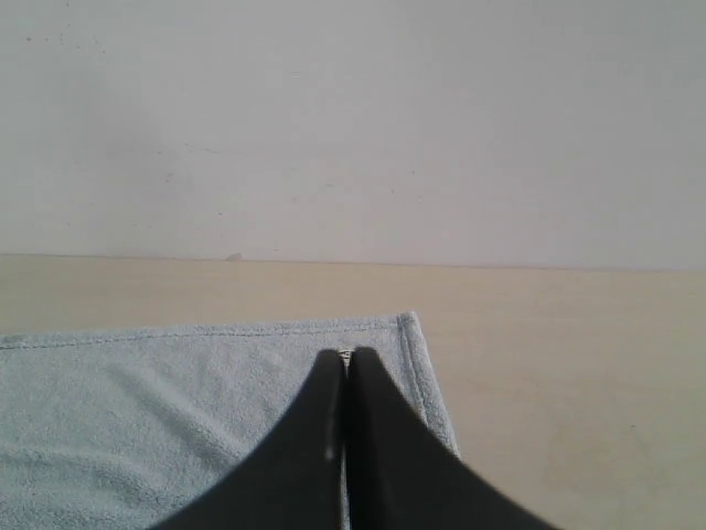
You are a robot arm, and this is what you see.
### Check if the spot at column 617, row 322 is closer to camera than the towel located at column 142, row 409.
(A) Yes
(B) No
B

